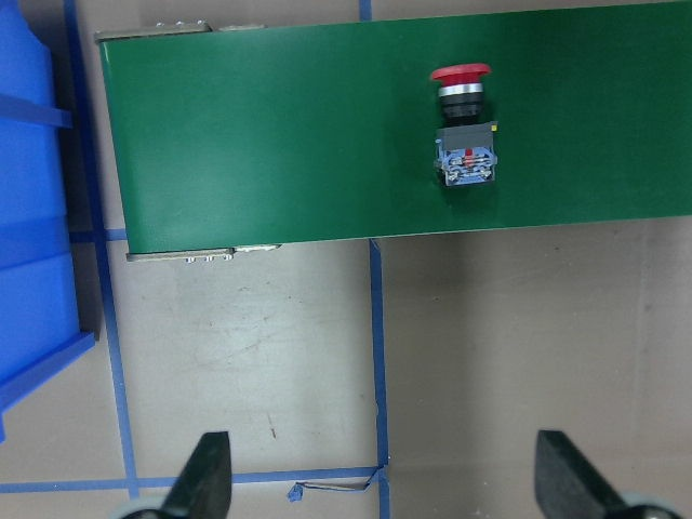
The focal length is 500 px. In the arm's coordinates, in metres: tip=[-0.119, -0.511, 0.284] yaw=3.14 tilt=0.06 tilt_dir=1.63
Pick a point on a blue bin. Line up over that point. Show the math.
Blue bin: at (41, 340)
Where the gripper would land: (361, 274)
Offset right in the image: about -0.247 m
Offset up in the image: about -0.035 m
Image right, in the arm's axes = (cos(yaw), sin(yaw)) = (cos(3.14), sin(3.14)) = (-1.000, 0.002)
Image up, in the arm's axes = (-sin(yaw), cos(yaw)) = (-0.002, -1.000)
Move = offset right * image right + offset up * image up = -0.247 * (-1.000, 0.002) + (-0.035) * (-0.002, -1.000) = (0.247, 0.035) m
New position = tip + move = (-0.119, -0.511) + (0.247, 0.035) = (0.128, -0.476) m
Distance to move = sqrt(0.247^2 + 0.035^2) = 0.249 m
Lined up before moving (within 0.02 m)? 0.249 >= 0.02, so no
